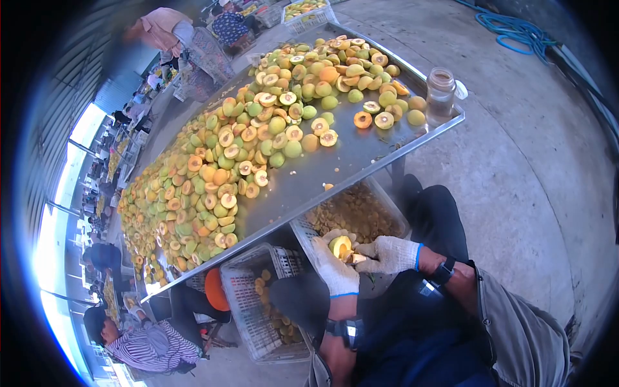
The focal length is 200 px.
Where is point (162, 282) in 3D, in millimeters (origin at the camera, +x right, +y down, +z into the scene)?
(-1025, 511, 825)

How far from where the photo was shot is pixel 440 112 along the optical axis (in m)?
0.502

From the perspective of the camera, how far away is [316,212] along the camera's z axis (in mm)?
979

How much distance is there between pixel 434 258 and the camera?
35.7 centimetres

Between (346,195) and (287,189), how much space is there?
35.0 cm

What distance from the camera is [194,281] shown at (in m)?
1.006

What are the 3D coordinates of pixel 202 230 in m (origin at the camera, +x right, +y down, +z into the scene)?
(-0.505, 0.124, 0.681)

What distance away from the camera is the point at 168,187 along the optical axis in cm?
68.6

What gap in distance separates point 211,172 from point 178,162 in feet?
0.576

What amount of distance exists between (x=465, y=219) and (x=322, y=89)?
34.84 inches

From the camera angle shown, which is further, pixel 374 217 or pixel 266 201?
pixel 374 217

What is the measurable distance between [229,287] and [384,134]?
3.148 ft

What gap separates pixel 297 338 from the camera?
87.7 cm

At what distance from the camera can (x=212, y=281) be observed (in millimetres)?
966

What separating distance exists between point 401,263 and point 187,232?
31.41 inches

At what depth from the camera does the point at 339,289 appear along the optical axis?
37.2 centimetres

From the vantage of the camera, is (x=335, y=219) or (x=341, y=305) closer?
(x=341, y=305)

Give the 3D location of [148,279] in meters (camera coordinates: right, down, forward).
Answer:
(-1.295, 0.580, 0.900)

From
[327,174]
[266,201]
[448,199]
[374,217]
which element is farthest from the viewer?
[374,217]

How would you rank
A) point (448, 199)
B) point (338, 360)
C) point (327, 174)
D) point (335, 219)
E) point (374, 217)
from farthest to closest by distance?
point (335, 219)
point (374, 217)
point (327, 174)
point (448, 199)
point (338, 360)

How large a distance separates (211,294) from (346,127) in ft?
3.657

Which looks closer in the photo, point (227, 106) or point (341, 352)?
point (341, 352)

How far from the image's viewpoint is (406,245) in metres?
0.392
